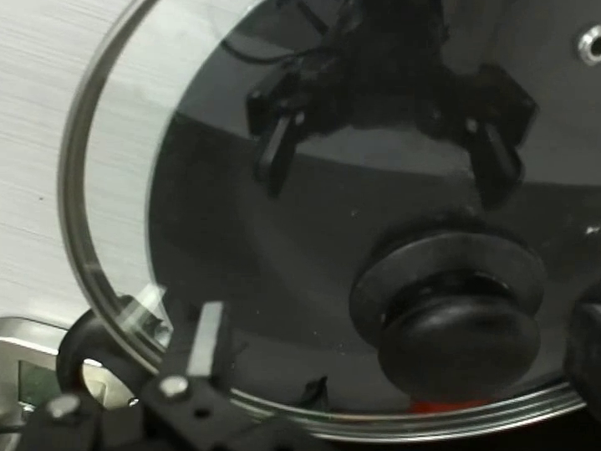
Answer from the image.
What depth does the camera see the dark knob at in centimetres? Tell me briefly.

17.2 cm or so.

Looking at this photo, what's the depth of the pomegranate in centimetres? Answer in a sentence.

I can't spot any pomegranate.

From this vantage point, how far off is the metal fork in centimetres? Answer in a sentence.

This photo doesn't show any metal fork.

